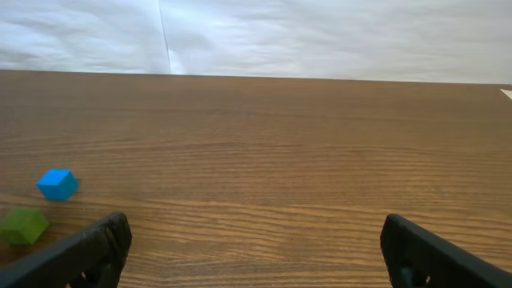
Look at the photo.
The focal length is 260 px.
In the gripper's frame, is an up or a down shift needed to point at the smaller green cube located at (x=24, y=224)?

down

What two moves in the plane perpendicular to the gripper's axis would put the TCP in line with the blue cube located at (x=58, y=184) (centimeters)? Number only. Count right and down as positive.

-23.2, 10.8

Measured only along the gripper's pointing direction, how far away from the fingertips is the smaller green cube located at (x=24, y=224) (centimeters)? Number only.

11.3

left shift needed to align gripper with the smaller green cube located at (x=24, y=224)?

yes

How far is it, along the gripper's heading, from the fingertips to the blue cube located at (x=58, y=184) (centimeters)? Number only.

16.8

